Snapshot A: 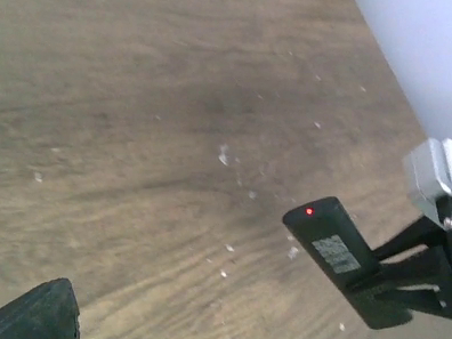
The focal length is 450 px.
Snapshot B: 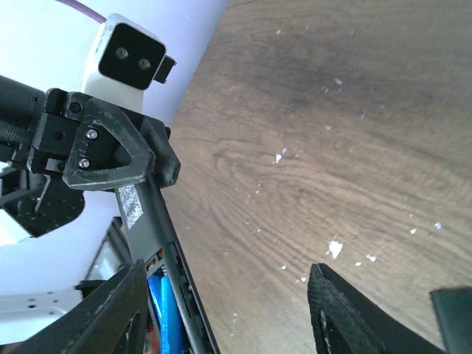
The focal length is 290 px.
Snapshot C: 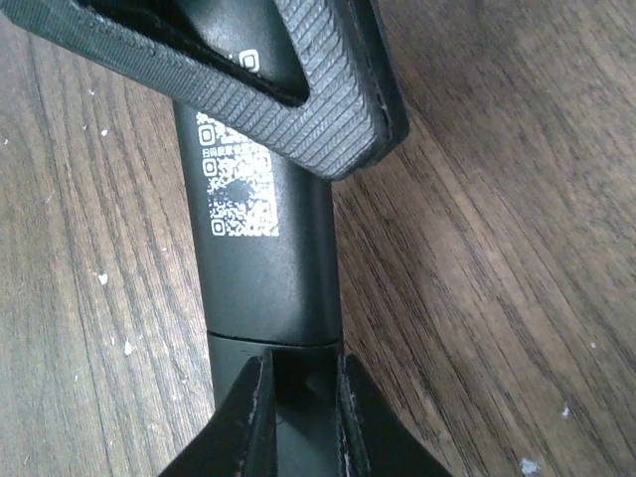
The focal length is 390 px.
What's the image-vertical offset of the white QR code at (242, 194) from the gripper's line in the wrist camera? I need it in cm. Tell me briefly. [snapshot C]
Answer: Just 4.4 cm up.
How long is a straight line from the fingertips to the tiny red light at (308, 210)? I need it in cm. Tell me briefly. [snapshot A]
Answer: Roughly 18.8 cm.
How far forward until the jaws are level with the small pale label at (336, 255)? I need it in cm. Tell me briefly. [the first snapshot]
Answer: About 17.0 cm.
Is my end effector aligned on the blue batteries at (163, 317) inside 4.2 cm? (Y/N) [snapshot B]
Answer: N
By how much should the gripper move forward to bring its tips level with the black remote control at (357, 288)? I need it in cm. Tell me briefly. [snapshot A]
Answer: About 17.5 cm along the axis.
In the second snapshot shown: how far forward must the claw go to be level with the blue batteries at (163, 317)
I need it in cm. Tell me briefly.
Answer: Estimated 2.9 cm.
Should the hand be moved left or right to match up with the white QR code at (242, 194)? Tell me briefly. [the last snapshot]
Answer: Should be left.
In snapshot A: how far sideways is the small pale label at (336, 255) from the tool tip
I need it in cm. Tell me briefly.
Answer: About 4.7 cm to the right, I think.
